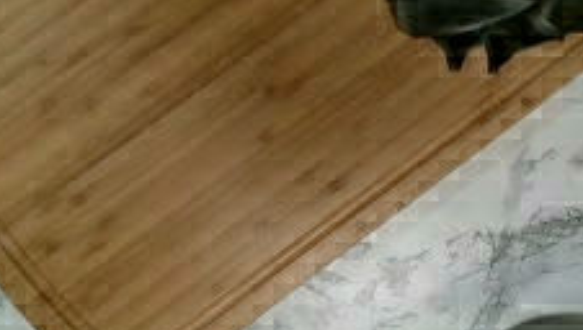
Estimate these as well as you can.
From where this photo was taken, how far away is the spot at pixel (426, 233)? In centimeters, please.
~50.2 cm
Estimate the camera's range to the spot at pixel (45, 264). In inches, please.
~19.5 in
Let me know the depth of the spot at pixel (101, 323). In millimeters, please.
~492 mm
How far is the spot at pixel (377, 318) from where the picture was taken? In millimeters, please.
~496 mm
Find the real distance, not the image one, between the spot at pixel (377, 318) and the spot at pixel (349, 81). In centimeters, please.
~15.0 cm
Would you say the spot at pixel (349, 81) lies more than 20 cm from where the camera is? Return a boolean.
true
